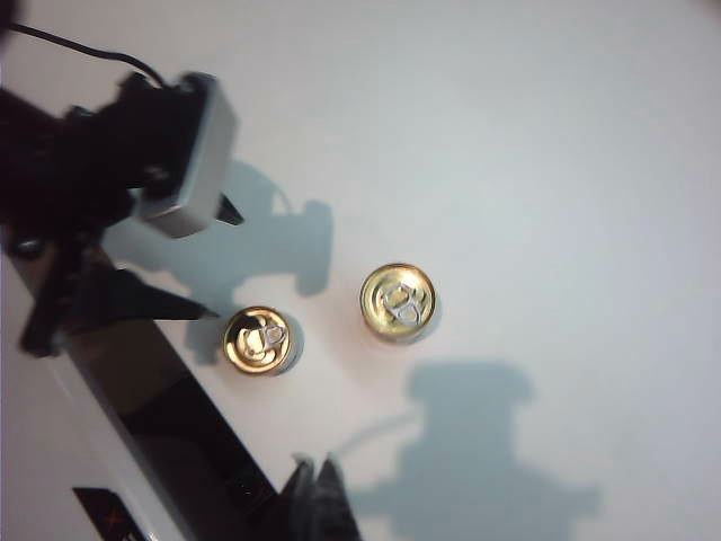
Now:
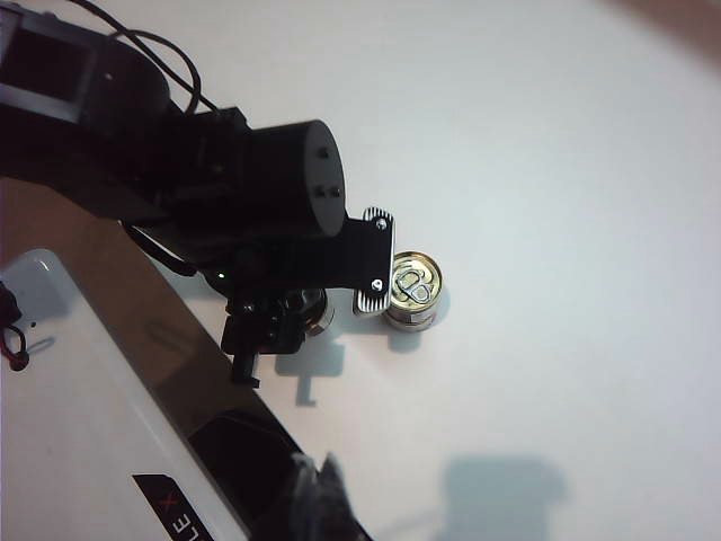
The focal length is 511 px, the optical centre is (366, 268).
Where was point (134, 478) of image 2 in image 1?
[75, 492]
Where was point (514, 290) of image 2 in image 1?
[516, 302]
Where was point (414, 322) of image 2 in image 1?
[399, 342]
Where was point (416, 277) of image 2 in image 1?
[405, 295]
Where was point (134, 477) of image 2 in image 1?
[75, 490]
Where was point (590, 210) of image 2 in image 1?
[613, 212]
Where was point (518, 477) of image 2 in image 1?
[503, 517]
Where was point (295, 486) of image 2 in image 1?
on the gripper
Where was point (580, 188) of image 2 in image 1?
[604, 185]
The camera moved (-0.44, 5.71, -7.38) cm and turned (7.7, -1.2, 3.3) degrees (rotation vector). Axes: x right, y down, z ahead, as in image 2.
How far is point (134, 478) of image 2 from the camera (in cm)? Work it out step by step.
In image 1: (75, 492)
Lens distortion: small
With the camera's turn undone = (75, 492) rotated by (-7.7, 1.2, -3.3) degrees = (84, 594)
Shift in y = 594 - 478 = 116 px
Pixels from centre = 594 - 268 = 326 px
Depth = (focal length * move down - pixels from centre * move ahead) / shift = (511 * 5.71 - 326 * (-7.38)) / 116 = (2917.81 - (-2405.88)) / 116 = 5323.69 / 116 = 45.9 cm
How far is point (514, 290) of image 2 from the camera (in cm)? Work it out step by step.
In image 1: (516, 302)
Lens distortion: small
With the camera's turn undone = (516, 302) rotated by (-7.7, 1.2, -3.3) degrees = (534, 363)
Shift in y = 363 - 290 = 73 px
Pixels from centre = 363 - 268 = 95 px
Depth = (focal length * move down - pixels from centre * move ahead) / shift = (511 * 5.71 - 95 * (-7.38)) / 73 = (2917.81 - (-701.1)) / 73 = 3618.91 / 73 = 49.6 cm
